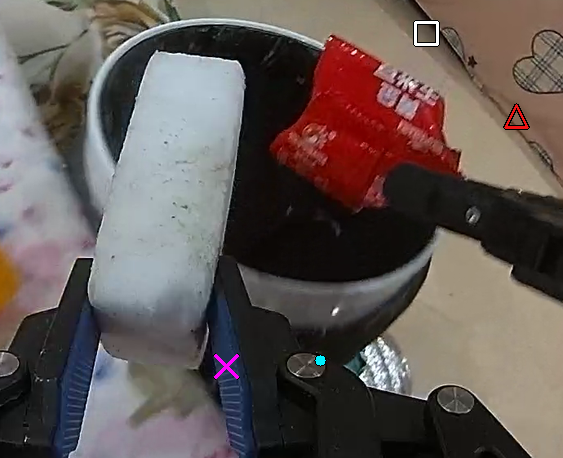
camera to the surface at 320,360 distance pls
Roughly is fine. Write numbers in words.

three inches

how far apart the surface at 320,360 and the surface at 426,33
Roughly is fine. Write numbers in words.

seventy inches

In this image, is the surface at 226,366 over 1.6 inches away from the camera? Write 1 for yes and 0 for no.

1

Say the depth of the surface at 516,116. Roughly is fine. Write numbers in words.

fifty-five inches

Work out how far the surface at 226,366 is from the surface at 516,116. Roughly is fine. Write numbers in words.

sixty inches

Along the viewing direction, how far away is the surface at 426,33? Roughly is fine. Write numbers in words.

sixty-five inches

